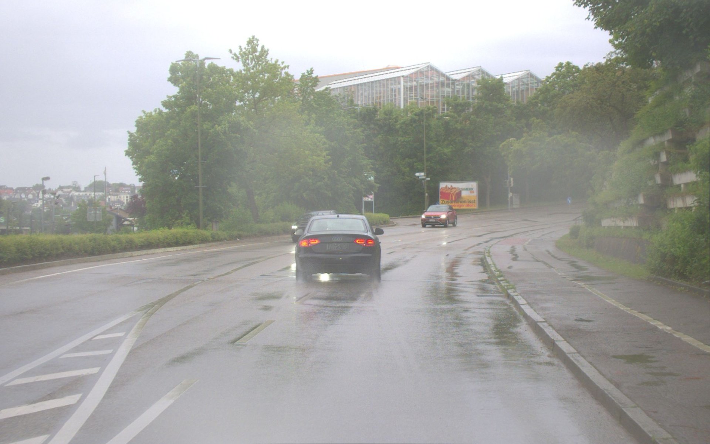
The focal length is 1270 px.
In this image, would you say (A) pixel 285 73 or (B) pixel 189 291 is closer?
(B) pixel 189 291

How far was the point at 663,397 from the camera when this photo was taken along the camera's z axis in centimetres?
913

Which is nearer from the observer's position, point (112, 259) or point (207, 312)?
point (207, 312)

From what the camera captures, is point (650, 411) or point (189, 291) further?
point (189, 291)

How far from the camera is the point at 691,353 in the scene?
11.7 metres

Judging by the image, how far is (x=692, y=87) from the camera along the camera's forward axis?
3398 cm

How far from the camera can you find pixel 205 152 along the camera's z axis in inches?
2256

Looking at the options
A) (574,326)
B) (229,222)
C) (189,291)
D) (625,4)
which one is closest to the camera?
(574,326)

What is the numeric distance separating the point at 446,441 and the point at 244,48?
5711cm

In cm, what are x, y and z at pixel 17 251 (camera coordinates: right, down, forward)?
(-752, 77, 2842)

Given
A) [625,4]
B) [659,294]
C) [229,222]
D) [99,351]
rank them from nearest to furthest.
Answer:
[99,351], [659,294], [625,4], [229,222]

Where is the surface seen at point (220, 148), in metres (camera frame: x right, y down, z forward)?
(-5.98, -3.11, 57.52)

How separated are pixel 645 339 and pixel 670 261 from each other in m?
10.9

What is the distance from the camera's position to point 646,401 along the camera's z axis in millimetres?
9009

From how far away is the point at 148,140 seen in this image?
5903 centimetres

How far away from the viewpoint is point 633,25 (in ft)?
113

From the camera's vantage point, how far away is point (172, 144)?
5652cm

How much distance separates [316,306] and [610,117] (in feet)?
99.0

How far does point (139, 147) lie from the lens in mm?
59625

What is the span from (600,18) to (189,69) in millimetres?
27566

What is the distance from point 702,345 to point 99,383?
5864 mm

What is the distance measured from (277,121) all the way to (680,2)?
34.9 meters

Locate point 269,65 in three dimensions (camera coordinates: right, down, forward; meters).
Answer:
(-4.22, -7.63, 64.03)
